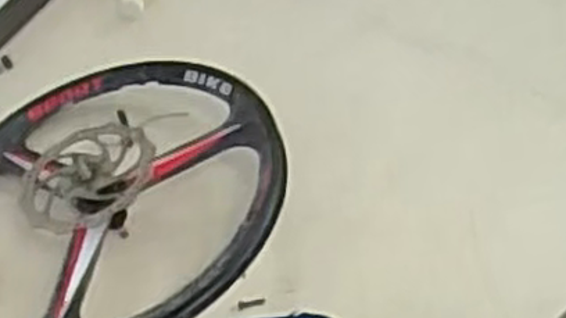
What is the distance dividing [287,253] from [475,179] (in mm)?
253

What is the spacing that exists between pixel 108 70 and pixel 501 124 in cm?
49.2

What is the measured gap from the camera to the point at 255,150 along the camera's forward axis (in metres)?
1.104

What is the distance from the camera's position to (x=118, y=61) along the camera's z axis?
124.6 centimetres

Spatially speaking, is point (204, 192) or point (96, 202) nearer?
point (96, 202)

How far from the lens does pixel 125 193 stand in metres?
1.056

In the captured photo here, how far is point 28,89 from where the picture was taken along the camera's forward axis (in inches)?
51.27

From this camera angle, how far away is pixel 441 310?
127.8cm

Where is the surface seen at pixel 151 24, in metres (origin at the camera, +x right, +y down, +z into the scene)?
(-0.176, -0.181, 1.349)

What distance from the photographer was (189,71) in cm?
120.1

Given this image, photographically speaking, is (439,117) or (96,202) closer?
(96,202)

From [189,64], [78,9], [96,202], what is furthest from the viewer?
[78,9]

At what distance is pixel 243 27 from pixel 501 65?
354mm

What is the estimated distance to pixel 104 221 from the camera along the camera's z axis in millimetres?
1046

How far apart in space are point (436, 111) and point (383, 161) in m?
0.091

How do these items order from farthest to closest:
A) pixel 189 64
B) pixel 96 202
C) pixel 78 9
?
pixel 78 9, pixel 189 64, pixel 96 202

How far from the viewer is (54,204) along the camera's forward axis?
1089 millimetres

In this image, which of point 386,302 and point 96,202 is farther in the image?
point 386,302

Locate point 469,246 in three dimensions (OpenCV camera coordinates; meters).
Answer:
(0.239, 0.112, 1.248)

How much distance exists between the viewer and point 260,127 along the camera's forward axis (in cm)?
111.7

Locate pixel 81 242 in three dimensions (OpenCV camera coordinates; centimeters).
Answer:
(-20.9, 8.7, 103.6)

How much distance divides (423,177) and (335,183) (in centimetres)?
11.2

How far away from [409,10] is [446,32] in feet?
0.176
